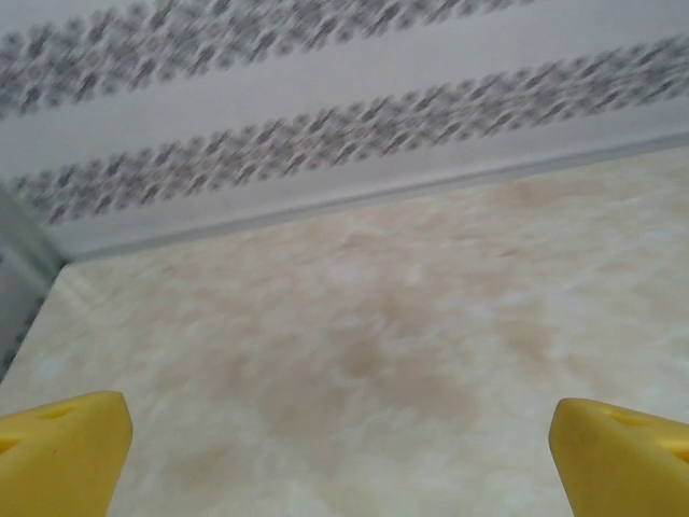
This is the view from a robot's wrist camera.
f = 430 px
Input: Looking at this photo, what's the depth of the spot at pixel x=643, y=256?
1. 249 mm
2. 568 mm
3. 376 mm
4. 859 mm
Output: 3.
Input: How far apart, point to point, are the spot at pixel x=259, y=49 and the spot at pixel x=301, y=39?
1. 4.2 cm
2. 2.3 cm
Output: 1.
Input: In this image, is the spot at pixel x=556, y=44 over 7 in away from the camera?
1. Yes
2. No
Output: 1.
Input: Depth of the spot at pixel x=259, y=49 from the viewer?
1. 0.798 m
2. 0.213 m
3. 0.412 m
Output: 3.
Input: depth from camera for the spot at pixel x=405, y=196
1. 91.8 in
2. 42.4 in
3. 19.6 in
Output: 3.
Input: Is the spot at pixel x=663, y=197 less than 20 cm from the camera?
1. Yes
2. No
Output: 2.
